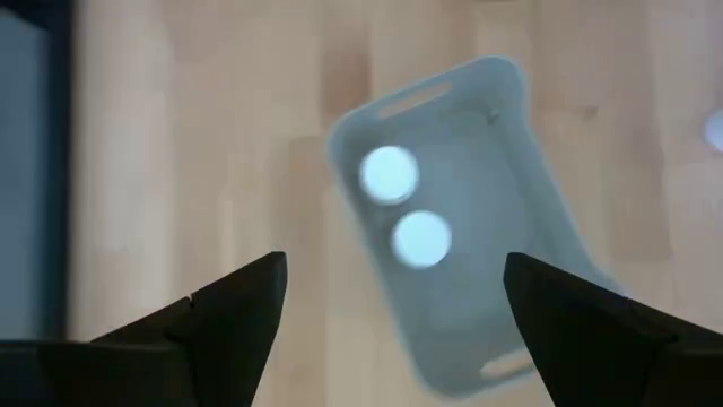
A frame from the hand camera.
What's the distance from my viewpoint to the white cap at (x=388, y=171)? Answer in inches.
9.4in

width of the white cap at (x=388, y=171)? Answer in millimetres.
39mm

